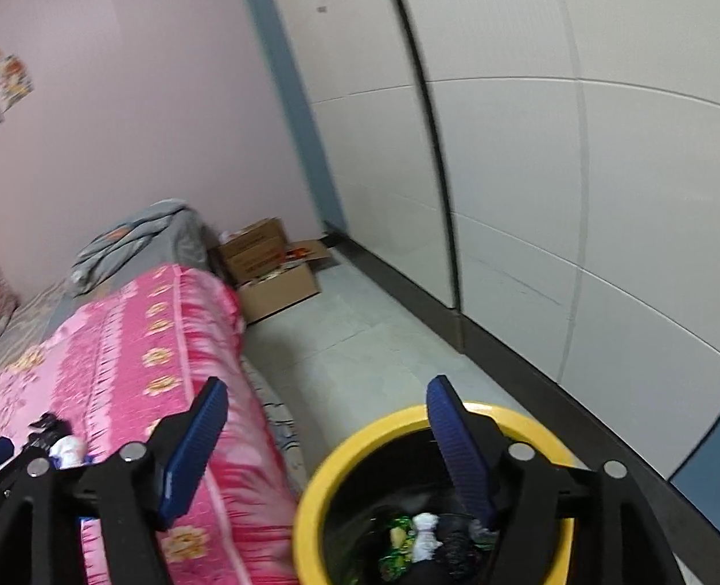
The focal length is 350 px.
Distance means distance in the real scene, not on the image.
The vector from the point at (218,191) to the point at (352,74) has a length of 1.03 meters.
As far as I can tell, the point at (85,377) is 0.48 meters from the camera.
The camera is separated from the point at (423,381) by 1.09 meters.
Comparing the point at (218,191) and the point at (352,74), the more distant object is the point at (218,191).
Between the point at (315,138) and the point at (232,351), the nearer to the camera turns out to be the point at (232,351).
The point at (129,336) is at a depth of 0.57 meters.
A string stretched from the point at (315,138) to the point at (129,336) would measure 1.16 meters.
